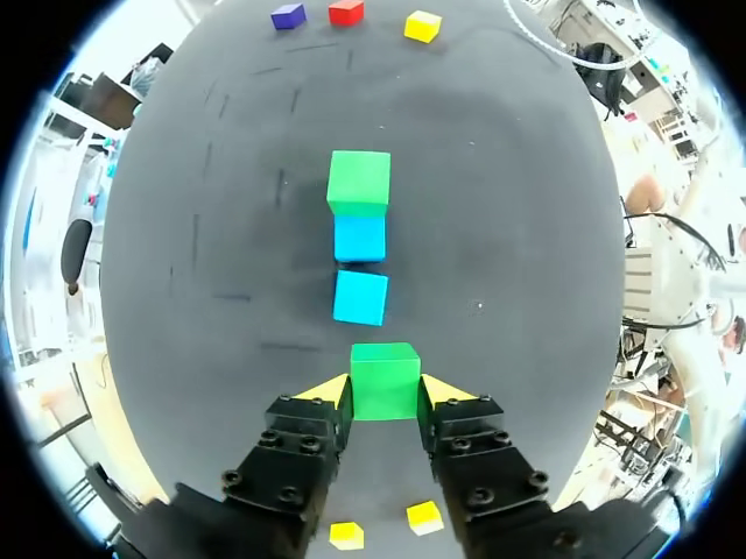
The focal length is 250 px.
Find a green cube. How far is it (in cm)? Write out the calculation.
Location: (385, 369)
Edges: (352, 381), (419, 381)
Size in pixels = 419 - 352 = 67 px
Real size ≈ 3.1 cm
Depth = focal length * real size / size in pixels = 250 * 3.1 / 67 = 11.6 cm
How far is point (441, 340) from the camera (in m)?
0.181
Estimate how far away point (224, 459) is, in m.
0.174
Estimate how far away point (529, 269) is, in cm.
18.3
